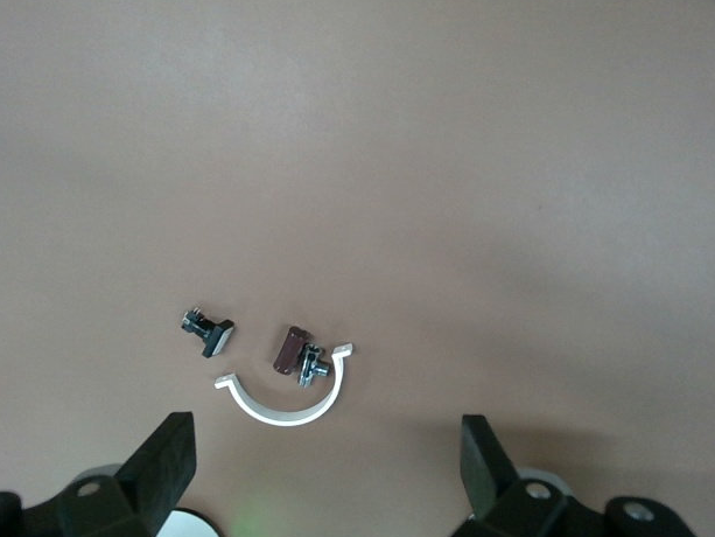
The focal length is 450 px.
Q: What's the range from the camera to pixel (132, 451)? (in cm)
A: Its depth is about 68 cm.
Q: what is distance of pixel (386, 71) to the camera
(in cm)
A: I'd estimate 54 cm.
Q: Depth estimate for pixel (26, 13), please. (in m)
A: I'd estimate 0.54 m.
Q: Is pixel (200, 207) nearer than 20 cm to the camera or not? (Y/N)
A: N
